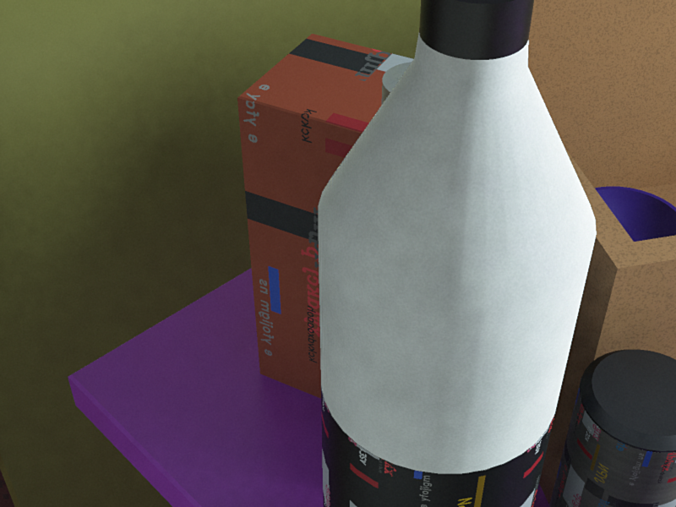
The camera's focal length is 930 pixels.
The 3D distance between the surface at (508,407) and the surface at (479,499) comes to 1.9 inches.
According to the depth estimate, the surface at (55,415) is 32.4 inches from the camera.
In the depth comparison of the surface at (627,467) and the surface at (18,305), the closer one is the surface at (627,467).
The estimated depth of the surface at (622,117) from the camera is 25.4 inches.
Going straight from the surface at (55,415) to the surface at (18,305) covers 5.3 inches.
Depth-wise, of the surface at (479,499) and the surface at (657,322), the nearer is the surface at (479,499).
